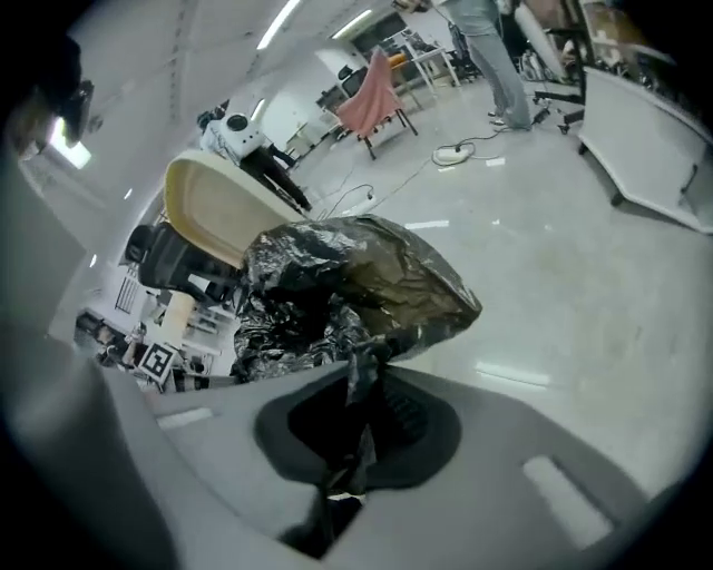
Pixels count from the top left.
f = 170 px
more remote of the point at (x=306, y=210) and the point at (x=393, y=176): the point at (x=306, y=210)
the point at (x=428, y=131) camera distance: 1.197m
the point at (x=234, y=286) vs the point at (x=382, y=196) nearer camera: the point at (x=382, y=196)
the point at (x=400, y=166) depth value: 1.120m
